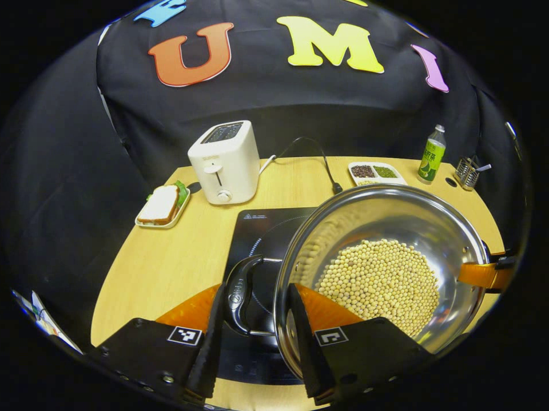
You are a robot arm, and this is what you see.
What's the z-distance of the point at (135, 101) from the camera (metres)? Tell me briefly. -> Around 0.414 m.
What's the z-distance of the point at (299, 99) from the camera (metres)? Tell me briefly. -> Around 0.483 m.
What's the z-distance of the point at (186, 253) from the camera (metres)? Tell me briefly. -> Around 0.317 m.
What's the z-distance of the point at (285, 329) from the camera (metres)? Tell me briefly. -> Around 0.094 m.
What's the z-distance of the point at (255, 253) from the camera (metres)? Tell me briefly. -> Around 0.263 m.
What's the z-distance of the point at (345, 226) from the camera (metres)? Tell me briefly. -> Around 0.196 m.
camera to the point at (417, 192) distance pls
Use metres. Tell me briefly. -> About 0.177 m.
